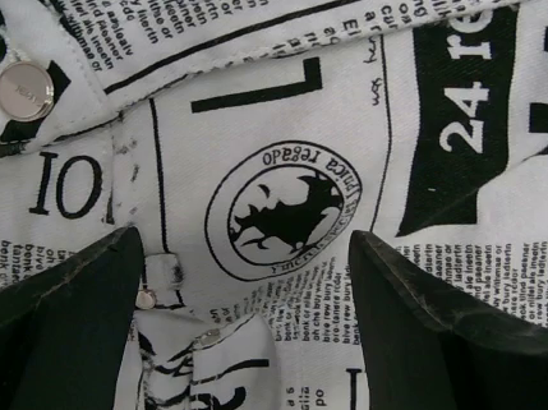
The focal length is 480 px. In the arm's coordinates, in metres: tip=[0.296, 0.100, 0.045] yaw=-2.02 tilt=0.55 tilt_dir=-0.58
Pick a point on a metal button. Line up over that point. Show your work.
Metal button: at (24, 90)
Going straight down, the gripper lands at: (254, 232)
Offset right in the image ≈ -0.067 m
Offset up in the image ≈ 0.045 m
Image right, in the arm's axes = (cos(yaw), sin(yaw)) = (cos(-2.02), sin(-2.02)) = (-0.434, -0.901)
Image up, in the arm's axes = (-sin(yaw), cos(yaw)) = (0.901, -0.434)
Move = offset right * image right + offset up * image up = -0.067 * (-0.434, -0.901) + 0.045 * (0.901, -0.434) = (0.070, 0.041) m
Target = tip + move = (0.296, 0.100) + (0.070, 0.041) = (0.366, 0.141) m
Distance to move = sqrt(0.070^2 + 0.041^2) = 0.081 m
Lined up before the move (within 0.02 m)? 0.081 >= 0.02, so no
